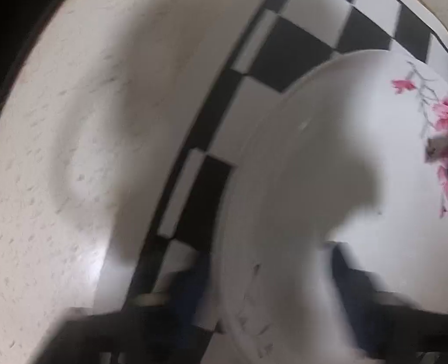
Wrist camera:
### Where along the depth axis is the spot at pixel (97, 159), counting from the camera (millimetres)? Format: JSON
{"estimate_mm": 151}

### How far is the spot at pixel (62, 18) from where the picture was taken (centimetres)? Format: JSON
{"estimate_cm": 13.6}

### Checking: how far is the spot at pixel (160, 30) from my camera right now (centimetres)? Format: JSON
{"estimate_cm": 15.3}

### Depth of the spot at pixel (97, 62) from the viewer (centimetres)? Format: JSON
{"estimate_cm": 14.6}

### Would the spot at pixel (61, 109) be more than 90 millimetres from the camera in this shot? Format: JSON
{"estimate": true}

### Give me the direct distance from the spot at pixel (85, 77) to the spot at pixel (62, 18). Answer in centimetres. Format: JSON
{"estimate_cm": 5.5}

